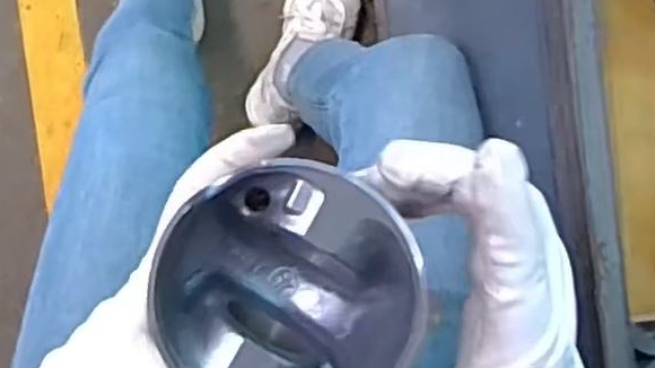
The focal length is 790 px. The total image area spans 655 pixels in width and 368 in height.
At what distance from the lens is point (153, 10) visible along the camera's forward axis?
78.1 centimetres

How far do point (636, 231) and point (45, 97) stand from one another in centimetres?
76.4

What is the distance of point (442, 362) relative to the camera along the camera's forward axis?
318 millimetres

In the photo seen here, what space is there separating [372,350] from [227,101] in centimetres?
89.1

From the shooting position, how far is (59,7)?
1.064 metres

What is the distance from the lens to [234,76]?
1.143 metres

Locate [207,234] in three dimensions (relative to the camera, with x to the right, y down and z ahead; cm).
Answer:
(-4.4, 1.8, 28.6)

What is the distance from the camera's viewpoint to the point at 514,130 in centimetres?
60.8

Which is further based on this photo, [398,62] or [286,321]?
[398,62]

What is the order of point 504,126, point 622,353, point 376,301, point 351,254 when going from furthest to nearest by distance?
1. point 504,126
2. point 622,353
3. point 376,301
4. point 351,254

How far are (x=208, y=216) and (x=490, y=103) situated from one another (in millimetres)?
397

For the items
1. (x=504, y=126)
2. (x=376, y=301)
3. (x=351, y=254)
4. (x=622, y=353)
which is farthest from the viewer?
(x=504, y=126)

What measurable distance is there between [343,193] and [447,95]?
37.8cm

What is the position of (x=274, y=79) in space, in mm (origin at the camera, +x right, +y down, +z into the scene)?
(-68, -134, 1015)

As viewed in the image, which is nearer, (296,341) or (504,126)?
(296,341)

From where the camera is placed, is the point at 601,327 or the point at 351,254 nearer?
the point at 351,254

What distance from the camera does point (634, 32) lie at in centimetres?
89.6

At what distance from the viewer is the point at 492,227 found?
25.4 centimetres

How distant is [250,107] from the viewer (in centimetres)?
107.3

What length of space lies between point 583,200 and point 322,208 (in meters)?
0.274

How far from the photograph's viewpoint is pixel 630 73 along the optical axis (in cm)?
90.2

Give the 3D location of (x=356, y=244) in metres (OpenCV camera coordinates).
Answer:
(0.009, 0.020, 0.263)

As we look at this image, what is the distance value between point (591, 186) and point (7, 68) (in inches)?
35.47
